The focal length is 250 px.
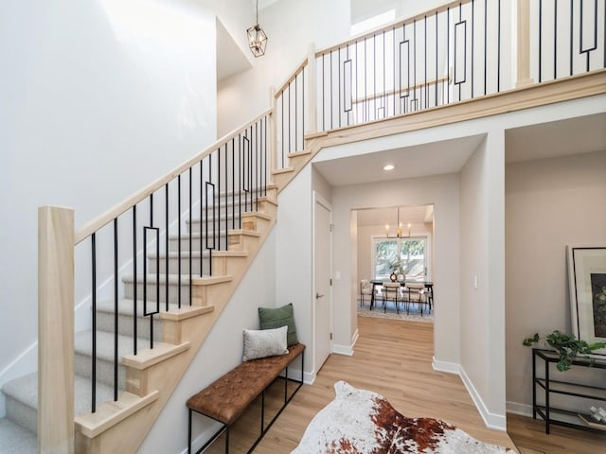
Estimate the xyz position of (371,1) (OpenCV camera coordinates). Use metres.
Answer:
(1.34, -4.41, 4.85)

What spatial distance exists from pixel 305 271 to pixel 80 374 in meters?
1.95

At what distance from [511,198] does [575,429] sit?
7.19ft

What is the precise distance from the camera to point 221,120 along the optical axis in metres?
4.71

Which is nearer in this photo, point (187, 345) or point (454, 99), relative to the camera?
point (187, 345)

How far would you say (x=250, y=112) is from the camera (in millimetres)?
4461

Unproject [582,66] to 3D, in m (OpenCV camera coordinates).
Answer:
(2.72, -1.56, 2.41)

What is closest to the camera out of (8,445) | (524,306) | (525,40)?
(8,445)

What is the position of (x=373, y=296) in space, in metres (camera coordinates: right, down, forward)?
(1.86, 1.84, 6.55)

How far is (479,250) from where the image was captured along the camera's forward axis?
2.36 m

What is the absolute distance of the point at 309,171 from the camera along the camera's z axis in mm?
2816

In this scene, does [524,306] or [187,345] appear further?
[524,306]

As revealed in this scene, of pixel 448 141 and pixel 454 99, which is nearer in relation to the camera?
pixel 448 141

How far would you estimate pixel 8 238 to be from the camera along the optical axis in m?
1.69

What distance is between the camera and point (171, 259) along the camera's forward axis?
234 cm

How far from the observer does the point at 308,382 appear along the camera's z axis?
9.02 feet

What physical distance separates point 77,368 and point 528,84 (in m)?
3.94

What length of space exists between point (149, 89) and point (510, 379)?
487 cm

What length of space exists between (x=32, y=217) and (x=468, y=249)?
12.8ft

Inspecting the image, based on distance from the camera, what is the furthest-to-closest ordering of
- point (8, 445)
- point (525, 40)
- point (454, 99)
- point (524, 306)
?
point (454, 99) > point (524, 306) > point (525, 40) > point (8, 445)

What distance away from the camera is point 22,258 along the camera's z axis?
1.75 meters

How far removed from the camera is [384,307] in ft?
20.2

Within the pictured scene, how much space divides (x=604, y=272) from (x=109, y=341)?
4.22 m
